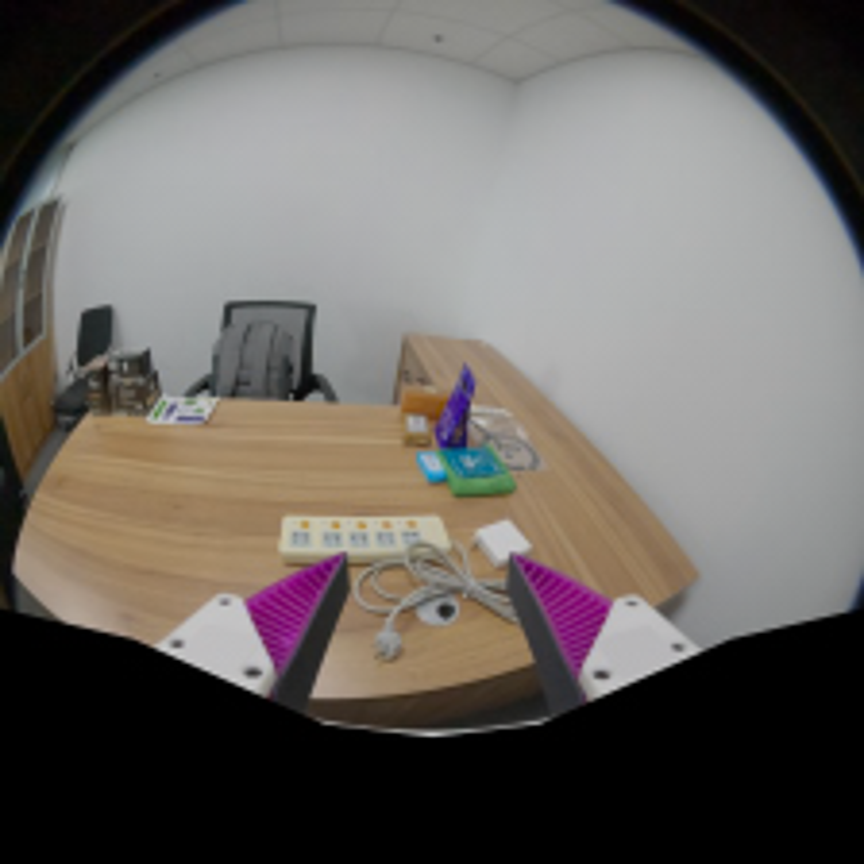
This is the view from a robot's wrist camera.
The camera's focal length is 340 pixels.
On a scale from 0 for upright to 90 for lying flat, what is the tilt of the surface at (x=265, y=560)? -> approximately 90 deg
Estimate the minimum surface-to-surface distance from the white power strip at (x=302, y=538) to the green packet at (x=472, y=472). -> approximately 12.0 cm
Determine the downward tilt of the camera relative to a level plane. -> approximately 31 deg
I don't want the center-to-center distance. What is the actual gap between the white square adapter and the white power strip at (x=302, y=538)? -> approximately 6.2 cm
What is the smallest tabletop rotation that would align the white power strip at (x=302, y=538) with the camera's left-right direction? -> approximately 14 deg
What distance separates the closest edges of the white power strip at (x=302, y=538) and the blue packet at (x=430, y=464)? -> approximately 14.8 cm
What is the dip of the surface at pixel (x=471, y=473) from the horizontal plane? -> approximately 5 deg
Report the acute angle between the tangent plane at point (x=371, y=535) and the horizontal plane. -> approximately 1 deg
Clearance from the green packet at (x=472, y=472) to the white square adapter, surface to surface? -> approximately 10.2 cm
